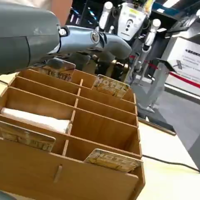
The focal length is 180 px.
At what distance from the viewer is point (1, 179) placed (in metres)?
0.20

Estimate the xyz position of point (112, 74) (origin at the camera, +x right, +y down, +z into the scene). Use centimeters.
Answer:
(14.2, -30.7, 219.5)

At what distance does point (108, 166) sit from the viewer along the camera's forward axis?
0.21 metres

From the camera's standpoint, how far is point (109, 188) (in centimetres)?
22.8

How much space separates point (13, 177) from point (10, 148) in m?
0.04

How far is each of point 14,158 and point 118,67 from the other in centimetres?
203.7

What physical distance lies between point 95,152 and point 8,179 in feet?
0.37

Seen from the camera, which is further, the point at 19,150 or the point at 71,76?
the point at 71,76

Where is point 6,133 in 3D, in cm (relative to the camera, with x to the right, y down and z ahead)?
(-9.4, 3.4, 17.3)

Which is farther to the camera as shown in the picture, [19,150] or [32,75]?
[32,75]

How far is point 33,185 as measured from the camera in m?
0.21

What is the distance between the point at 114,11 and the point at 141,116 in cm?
150.8

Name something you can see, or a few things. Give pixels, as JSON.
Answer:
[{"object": "box", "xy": [52, 171]}]

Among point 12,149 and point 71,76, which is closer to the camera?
point 12,149

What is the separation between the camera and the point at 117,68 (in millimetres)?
2163

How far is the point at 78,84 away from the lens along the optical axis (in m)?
0.32

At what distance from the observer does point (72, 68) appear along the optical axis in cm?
27.5

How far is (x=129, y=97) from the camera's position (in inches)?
13.28
